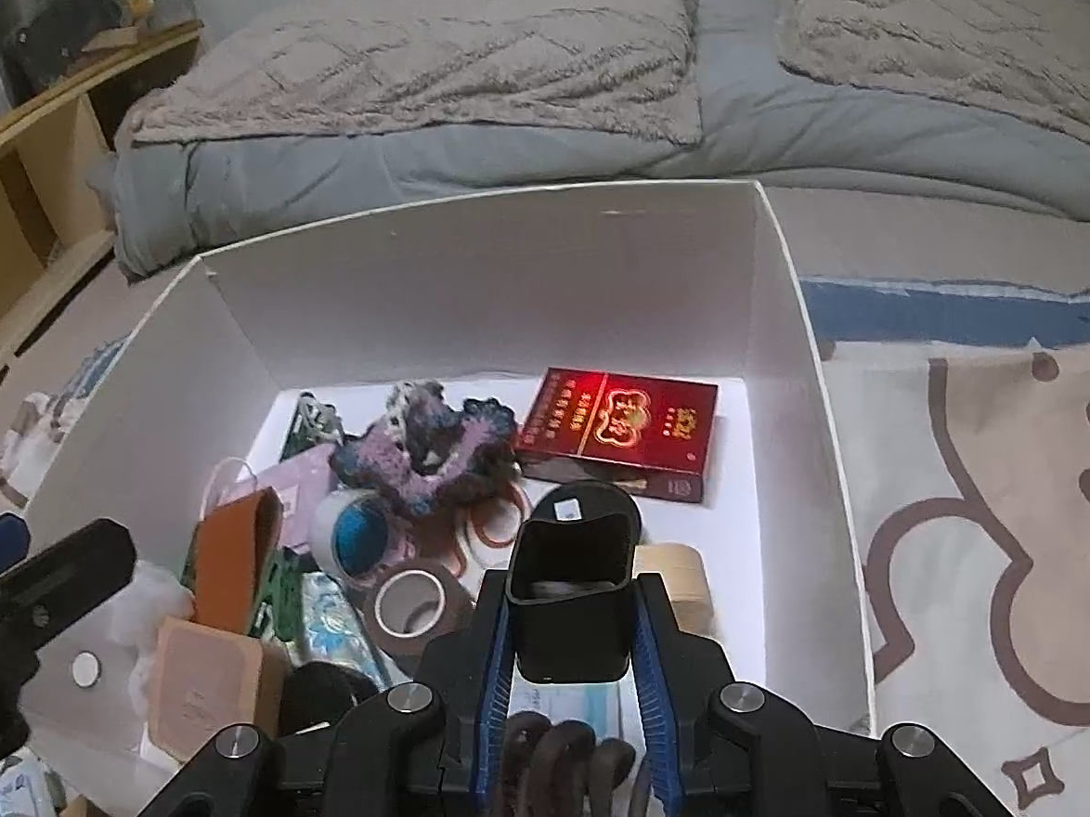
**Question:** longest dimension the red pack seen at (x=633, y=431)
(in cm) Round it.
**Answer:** Best guess, 9 cm.

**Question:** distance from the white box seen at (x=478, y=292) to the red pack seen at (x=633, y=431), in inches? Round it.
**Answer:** Around 4 in, point to point.

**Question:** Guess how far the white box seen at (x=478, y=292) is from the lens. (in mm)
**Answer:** 278 mm.

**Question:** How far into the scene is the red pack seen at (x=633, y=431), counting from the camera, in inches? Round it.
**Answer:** Approximately 10 in.

